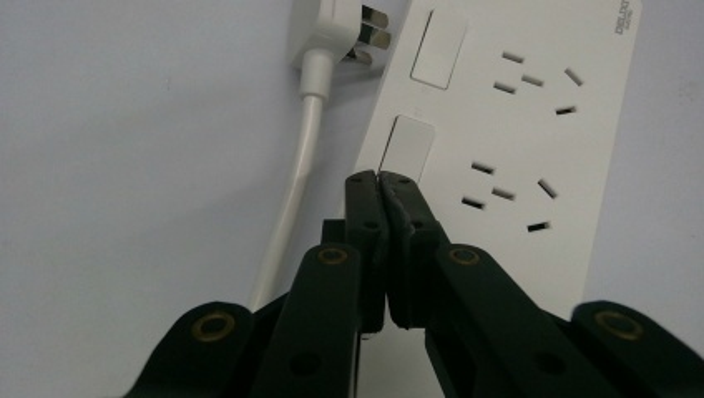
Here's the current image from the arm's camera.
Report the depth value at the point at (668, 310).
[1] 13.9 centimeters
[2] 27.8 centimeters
[1] 13.9 centimeters
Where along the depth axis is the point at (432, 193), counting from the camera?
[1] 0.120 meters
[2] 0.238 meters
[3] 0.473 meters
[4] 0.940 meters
[1] 0.120 meters
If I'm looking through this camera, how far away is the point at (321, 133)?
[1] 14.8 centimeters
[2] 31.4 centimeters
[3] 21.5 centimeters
[1] 14.8 centimeters
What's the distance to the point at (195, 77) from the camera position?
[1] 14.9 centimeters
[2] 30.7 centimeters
[1] 14.9 centimeters
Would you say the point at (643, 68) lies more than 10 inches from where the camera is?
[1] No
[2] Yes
[1] No
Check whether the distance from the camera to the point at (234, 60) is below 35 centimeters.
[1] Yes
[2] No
[1] Yes
